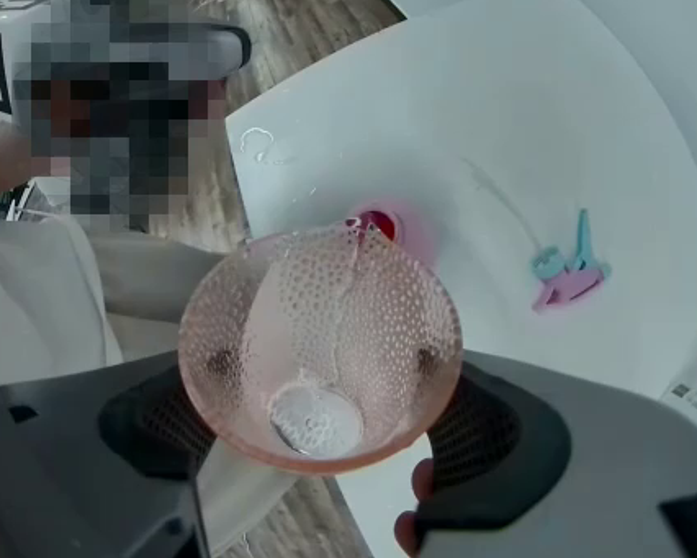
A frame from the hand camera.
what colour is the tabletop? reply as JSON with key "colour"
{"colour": "white"}
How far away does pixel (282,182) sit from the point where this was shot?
11.2 inches
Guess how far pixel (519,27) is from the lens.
7.5 inches
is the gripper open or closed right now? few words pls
Closed around a cup
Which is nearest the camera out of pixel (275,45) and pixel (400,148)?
Pixel (400,148)
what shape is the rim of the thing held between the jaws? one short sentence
The rim is roughly round, with a pointed spout on one side.
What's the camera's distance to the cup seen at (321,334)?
3.5 inches
